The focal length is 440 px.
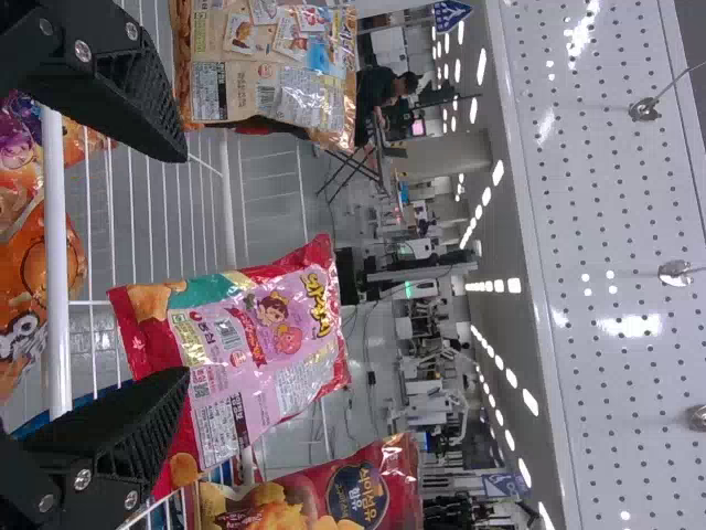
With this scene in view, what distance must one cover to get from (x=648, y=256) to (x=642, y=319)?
2.59 inches

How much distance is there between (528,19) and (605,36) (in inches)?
3.34

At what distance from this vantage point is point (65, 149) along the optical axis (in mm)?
515

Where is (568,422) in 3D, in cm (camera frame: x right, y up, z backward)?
(21.8, -16.6, -44.7)

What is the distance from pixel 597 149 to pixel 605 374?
24.0 centimetres

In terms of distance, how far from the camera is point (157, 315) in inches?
13.18

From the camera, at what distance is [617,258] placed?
0.46 meters

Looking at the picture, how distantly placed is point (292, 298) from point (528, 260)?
25.4cm

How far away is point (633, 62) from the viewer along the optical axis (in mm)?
470

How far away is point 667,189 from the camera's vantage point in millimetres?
452

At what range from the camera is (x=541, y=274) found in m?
0.47

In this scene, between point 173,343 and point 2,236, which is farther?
point 2,236

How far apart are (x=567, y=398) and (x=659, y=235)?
194 millimetres

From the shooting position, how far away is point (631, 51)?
0.47 m

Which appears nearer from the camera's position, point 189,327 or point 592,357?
point 189,327

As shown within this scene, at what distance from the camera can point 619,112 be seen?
467 mm

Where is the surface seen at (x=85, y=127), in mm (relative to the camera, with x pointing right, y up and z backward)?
(-330, 164, -523)

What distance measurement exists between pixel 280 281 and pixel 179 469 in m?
0.18

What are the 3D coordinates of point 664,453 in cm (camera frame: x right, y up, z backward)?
(30.5, -19.0, -42.8)

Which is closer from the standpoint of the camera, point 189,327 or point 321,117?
point 189,327

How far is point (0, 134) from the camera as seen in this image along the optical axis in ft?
1.43
